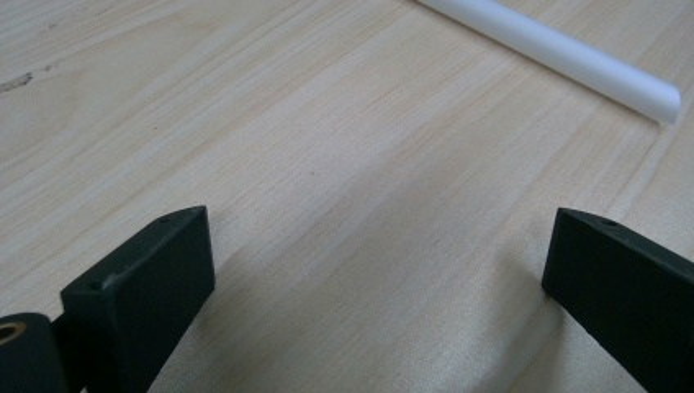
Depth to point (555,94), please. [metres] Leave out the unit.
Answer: 0.131
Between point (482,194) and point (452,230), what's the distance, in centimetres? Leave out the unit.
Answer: 1.6
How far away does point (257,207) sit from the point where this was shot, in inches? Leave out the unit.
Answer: 4.4
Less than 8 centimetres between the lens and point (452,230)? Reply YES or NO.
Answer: NO
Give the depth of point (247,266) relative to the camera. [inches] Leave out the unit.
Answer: 4.0
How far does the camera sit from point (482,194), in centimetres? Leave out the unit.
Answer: 11.2
